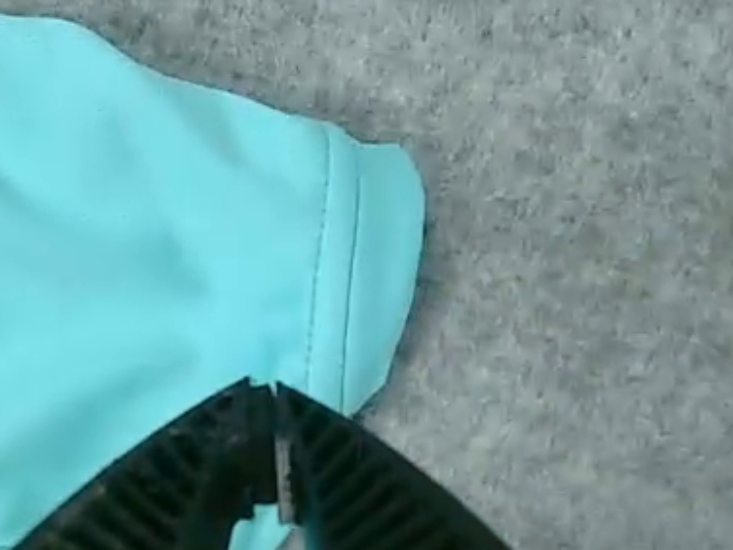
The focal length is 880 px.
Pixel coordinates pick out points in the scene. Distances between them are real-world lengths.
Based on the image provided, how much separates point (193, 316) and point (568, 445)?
0.344 ft

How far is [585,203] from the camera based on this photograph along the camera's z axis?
228 millimetres

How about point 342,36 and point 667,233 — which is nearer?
point 342,36

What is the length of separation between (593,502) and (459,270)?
0.073m

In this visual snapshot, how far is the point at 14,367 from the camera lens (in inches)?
7.68

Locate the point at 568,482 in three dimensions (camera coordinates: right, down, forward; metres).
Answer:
(0.053, 0.055, 0.236)

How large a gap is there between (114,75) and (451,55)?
7.9cm

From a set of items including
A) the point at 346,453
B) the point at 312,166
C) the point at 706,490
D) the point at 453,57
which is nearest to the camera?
the point at 346,453

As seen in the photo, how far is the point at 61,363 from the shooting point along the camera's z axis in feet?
0.642

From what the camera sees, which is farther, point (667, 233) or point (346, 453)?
point (667, 233)

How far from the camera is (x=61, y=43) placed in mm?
188

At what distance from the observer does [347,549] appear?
9.9 cm

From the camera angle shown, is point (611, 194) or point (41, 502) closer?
point (41, 502)

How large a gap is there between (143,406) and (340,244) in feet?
0.192

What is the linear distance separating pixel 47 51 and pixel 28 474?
0.095 meters

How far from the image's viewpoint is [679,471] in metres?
0.242

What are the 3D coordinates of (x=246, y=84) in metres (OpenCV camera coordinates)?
(-0.028, -0.044, 0.207)

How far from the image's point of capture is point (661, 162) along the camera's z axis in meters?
0.230

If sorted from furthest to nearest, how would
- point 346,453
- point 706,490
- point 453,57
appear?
1. point 706,490
2. point 453,57
3. point 346,453

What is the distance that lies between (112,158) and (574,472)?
0.142 m

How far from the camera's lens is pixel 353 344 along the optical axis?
0.197 m

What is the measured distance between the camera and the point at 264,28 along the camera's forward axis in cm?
20.7

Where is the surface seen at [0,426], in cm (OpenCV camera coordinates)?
(-8.3, 3.4, 19.4)
